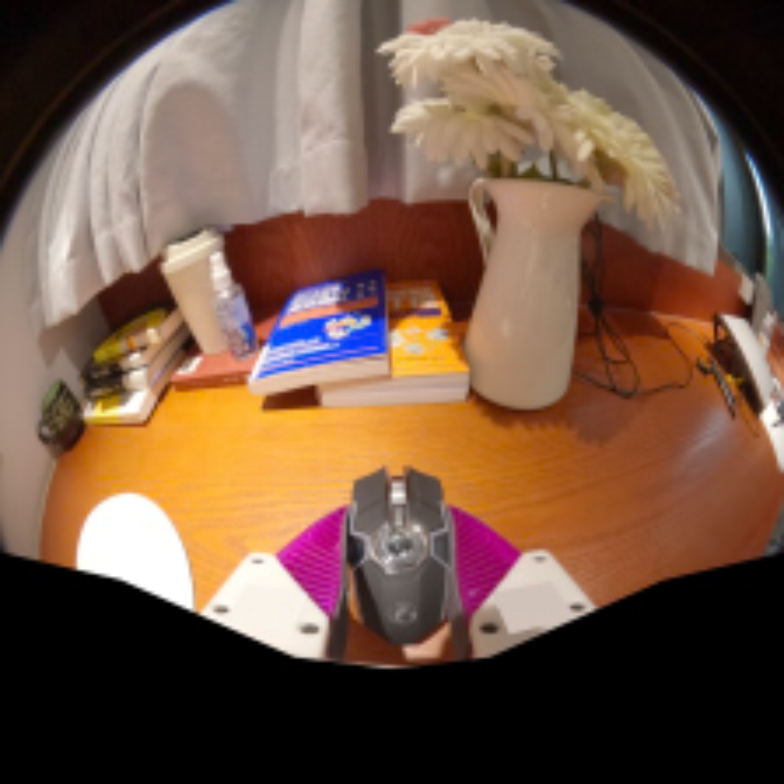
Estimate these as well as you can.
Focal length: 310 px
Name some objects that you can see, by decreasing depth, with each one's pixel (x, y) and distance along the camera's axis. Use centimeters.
black cable: [610, 344]; 37.6 cm
red book: [197, 369]; 35.0 cm
blue book: [334, 330]; 32.1 cm
clear spray bottle: [236, 323]; 31.9 cm
yellow book: [428, 365]; 30.0 cm
white paper cup: [187, 264]; 27.1 cm
white pitcher vase: [523, 327]; 25.1 cm

